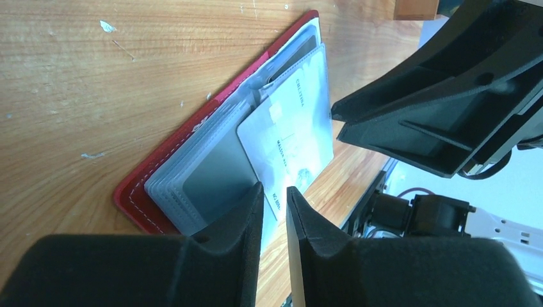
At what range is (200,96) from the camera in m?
0.119

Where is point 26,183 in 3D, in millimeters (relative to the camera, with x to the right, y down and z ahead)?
(-69, 8, 75)

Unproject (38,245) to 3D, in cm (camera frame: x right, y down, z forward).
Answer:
(-2.9, 1.1, 3.3)

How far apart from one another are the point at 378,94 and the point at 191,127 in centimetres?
13.0

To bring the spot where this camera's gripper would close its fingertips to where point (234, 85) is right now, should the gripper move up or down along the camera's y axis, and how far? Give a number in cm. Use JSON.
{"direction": "up", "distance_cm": 5.3}

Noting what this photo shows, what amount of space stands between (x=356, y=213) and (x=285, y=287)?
8.06 inches

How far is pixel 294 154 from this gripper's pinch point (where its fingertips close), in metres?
0.039

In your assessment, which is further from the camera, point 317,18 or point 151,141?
point 317,18

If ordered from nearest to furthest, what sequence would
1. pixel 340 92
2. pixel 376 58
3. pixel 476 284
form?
pixel 476 284 < pixel 340 92 < pixel 376 58

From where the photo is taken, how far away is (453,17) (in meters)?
0.181

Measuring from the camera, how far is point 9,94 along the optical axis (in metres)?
0.068

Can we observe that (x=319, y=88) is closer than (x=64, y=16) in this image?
No

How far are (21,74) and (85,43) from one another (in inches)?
0.71

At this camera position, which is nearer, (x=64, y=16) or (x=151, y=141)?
(x=64, y=16)

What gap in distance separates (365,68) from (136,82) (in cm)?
27.5

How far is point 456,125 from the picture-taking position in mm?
174

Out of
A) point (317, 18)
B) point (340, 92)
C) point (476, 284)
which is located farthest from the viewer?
point (340, 92)

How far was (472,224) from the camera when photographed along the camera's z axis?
0.393 meters

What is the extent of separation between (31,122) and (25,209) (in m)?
0.025

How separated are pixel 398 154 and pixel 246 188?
103mm

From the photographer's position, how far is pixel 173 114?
11.0 cm

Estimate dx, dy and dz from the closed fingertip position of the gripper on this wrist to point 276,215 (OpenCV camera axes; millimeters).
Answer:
(1, 20, 31)

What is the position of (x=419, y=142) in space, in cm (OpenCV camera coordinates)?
(9.4, -0.9, 18.0)

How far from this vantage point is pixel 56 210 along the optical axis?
0.082 meters

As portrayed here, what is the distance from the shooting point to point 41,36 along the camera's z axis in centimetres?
7.0

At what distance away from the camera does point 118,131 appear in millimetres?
93

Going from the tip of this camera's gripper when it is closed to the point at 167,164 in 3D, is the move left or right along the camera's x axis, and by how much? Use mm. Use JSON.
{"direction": "left", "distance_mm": 41}
